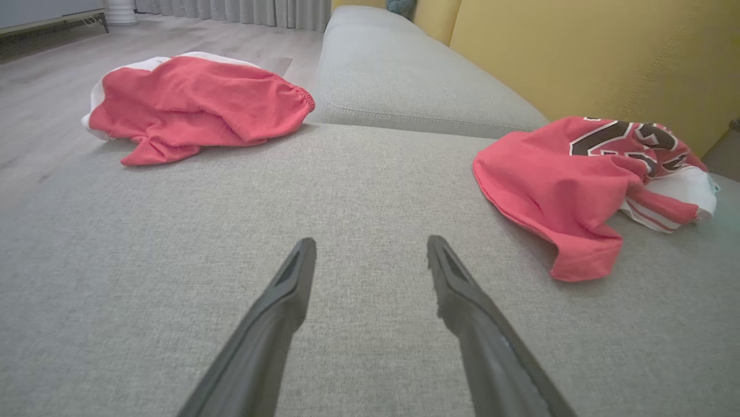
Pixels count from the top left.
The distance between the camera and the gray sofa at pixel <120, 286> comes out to 6.5 inches.
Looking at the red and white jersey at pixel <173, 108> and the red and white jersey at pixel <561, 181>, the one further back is the red and white jersey at pixel <173, 108>.
